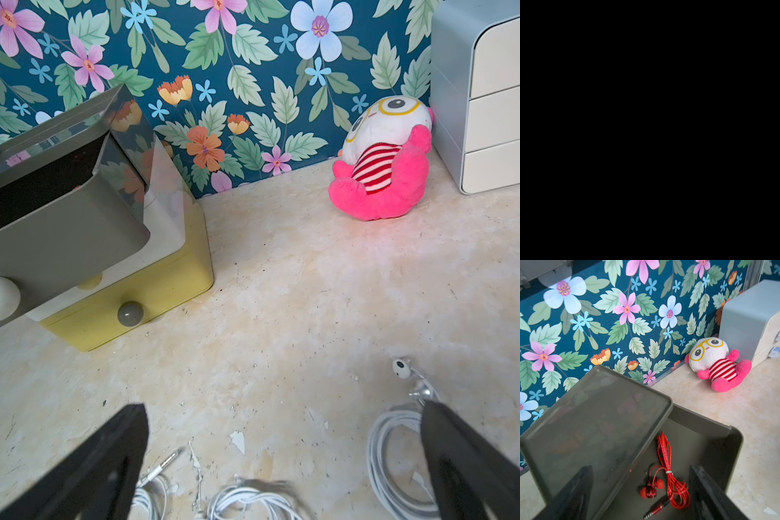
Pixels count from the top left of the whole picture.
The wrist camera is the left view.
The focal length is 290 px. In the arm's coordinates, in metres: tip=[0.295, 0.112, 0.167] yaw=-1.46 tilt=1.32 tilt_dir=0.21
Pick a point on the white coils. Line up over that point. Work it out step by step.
White coils: pixel (386, 455)
Spot straight below the gripper: (361, 514)
Offset right in the picture ≈ 0.026 m
Offset up in the picture ≈ 0.030 m
Picture right, in the arm's axes = (cos(yaw), sin(yaw)) = (cos(-1.46), sin(-1.46)) = (0.111, -0.994)
Picture up, in the arm's axes = (-sin(yaw), cos(yaw)) = (0.994, 0.111)
Move = offset right · picture right + offset up · picture up = 0.026 · (0.111, -0.994) + 0.030 · (0.994, 0.111) = (0.033, -0.023) m
New position = tip + move = (0.295, 0.112) + (0.033, -0.023) = (0.328, 0.089) m
Distance to move = √(0.033² + (-0.023)²) = 0.040 m
Lined up before moving (within 0.02 m)? 0.040 ≥ 0.02, so no
